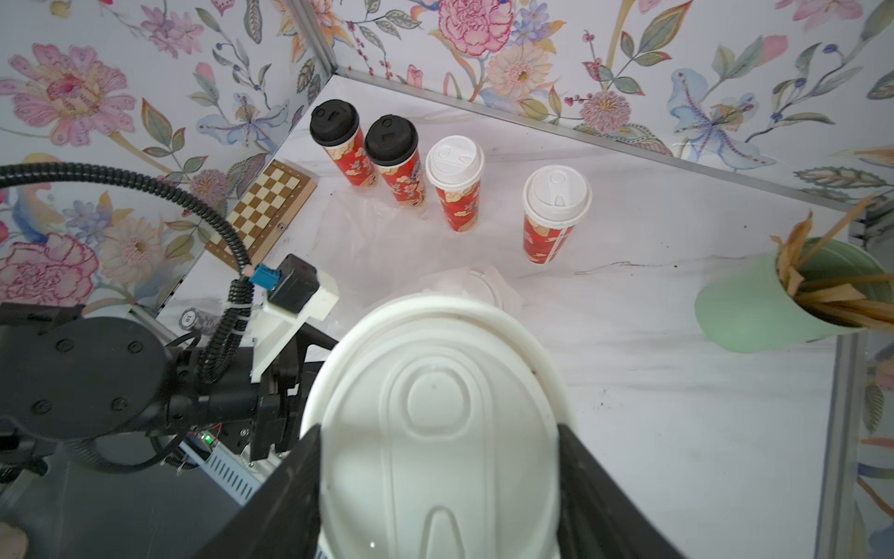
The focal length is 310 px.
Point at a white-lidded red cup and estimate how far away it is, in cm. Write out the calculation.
Location: (557, 194)
Opposite edges: (526, 214), (585, 214)
Span in the image = 585 - 526 = 59 px
Actual span ≈ 7.5 cm
Depth = focal length × actual span / span in the image = 310 × 7.5 / 59 = 39.4 cm
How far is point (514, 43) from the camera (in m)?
0.607
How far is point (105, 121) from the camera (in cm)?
54.6
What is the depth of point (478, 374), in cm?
8.6
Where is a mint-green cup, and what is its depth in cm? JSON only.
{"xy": [749, 317], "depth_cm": 40.8}
